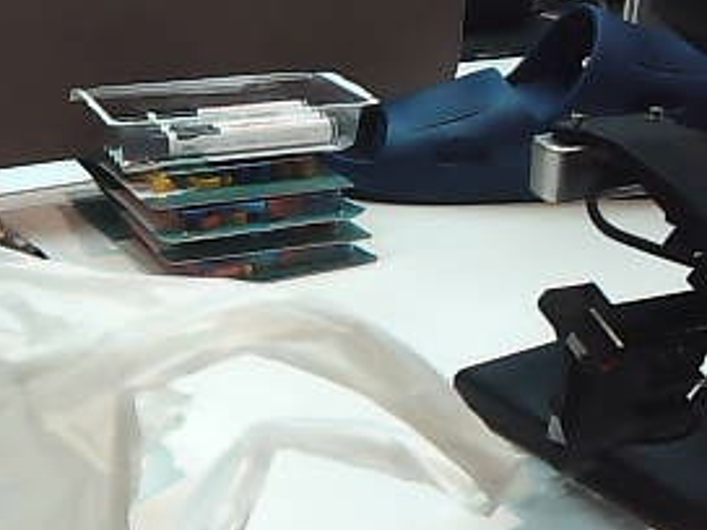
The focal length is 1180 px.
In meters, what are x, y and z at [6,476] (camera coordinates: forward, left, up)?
(0.234, 0.071, -0.043)

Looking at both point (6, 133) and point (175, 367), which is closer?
point (175, 367)

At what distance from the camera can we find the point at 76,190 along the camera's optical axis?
2.705 ft

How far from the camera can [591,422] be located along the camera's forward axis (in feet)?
1.40

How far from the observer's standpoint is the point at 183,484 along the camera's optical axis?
1.509 ft

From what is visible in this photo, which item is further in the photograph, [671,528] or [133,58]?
[133,58]

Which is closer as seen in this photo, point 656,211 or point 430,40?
point 656,211

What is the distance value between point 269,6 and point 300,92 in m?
0.12

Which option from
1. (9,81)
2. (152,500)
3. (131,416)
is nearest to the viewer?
(131,416)

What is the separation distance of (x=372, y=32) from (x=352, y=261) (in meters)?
0.29

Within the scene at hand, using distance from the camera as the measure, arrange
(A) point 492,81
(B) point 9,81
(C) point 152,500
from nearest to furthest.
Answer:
(C) point 152,500 → (B) point 9,81 → (A) point 492,81

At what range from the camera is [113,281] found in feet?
0.82

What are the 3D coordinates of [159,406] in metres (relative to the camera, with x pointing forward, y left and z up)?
(0.505, 0.084, -0.062)

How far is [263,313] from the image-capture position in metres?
0.24

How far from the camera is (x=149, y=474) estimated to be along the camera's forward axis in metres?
0.46

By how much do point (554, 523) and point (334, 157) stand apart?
42.4 centimetres

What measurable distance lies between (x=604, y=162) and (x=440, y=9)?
1.741 feet

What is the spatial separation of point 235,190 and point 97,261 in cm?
9.3

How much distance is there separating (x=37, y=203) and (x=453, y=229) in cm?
28.2

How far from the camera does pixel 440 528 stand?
447mm

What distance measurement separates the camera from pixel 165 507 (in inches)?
17.41

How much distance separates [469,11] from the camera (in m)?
1.36

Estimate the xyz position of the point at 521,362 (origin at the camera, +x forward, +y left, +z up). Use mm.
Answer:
(549, -76, -45)
